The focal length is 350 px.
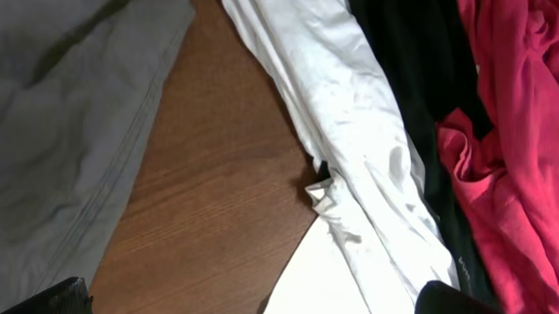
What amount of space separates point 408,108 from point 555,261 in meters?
0.17

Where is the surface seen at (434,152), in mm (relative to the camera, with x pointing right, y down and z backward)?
(133, -3, -313)

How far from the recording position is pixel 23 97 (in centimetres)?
26.7

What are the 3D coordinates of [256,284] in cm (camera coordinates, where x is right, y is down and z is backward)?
(-1.9, 10.7, -28.9)

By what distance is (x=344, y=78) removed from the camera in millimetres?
293

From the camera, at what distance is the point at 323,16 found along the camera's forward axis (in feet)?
1.00

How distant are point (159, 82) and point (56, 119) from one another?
8.7 centimetres

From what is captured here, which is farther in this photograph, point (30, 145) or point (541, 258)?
point (541, 258)

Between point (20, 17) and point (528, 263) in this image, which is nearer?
point (20, 17)

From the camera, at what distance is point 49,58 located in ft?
0.90

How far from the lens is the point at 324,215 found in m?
0.29

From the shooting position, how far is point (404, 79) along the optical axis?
0.32m

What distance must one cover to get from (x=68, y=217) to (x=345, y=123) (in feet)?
0.77

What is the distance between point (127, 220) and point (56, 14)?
18.2 cm

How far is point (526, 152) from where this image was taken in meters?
0.30

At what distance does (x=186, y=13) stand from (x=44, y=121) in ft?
0.49

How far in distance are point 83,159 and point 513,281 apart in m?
0.38

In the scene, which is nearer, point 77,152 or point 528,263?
point 77,152

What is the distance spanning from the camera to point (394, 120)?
0.30m

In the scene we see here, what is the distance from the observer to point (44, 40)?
27.7cm

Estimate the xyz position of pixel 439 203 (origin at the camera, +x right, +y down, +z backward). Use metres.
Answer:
(0.140, 0.041, -0.317)
